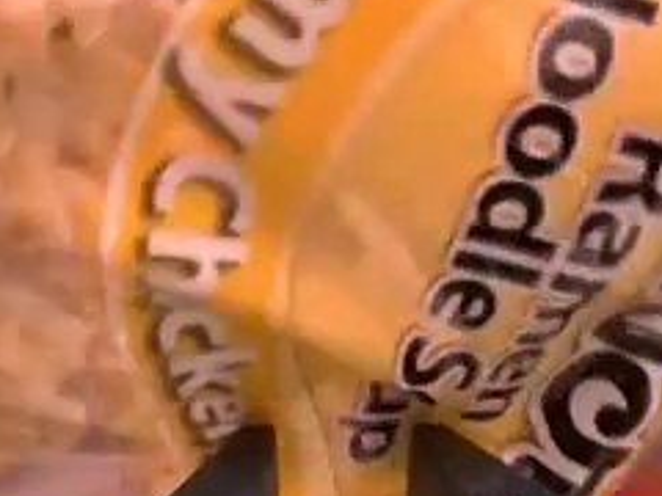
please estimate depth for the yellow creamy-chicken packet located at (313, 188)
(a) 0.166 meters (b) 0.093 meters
(b) 0.093 meters
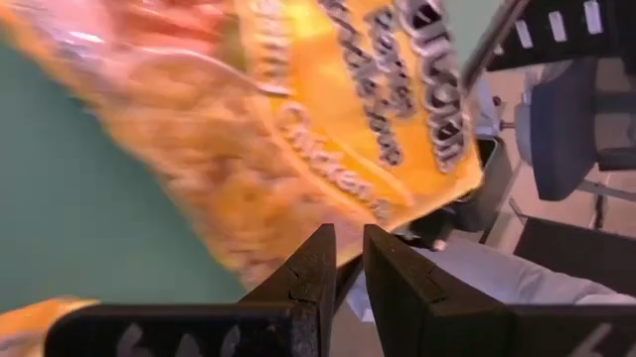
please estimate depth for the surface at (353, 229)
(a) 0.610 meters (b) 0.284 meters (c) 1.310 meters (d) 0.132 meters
(d) 0.132 meters
